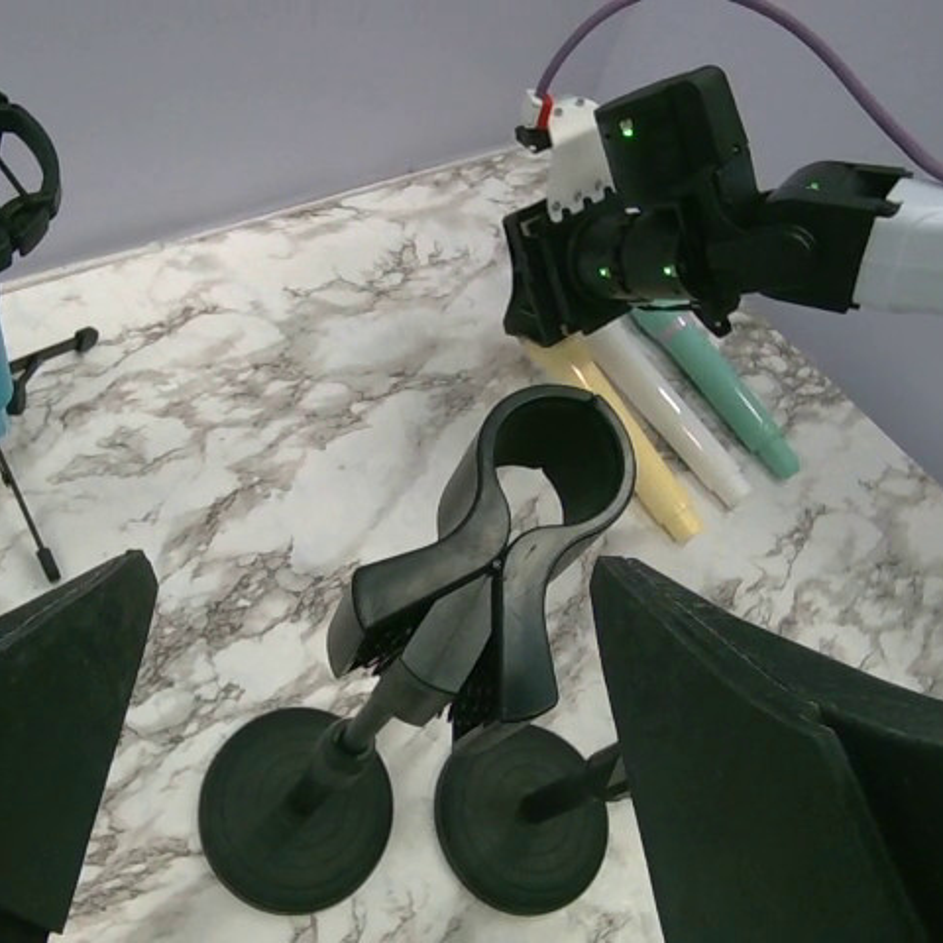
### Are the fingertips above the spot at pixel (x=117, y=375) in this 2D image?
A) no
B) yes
A

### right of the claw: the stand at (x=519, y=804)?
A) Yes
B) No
A

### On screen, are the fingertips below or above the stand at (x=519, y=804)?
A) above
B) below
A

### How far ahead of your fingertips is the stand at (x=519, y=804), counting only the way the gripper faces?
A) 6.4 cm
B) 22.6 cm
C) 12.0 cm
A

